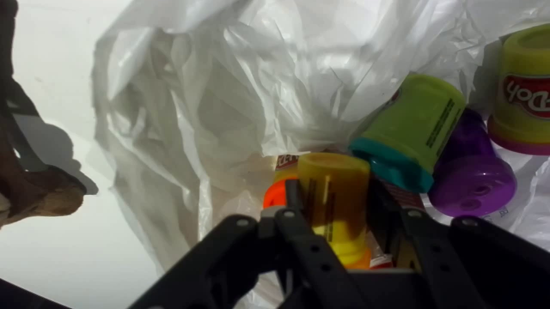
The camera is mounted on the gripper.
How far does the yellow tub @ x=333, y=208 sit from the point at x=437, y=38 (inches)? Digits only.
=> 4.3
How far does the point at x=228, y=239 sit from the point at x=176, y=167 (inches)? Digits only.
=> 2.2
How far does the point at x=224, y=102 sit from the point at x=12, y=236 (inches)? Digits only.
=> 14.2
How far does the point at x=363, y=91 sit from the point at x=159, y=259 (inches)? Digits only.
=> 5.9
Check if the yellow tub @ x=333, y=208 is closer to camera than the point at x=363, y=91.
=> Yep
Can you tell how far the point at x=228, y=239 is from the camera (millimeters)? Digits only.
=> 108
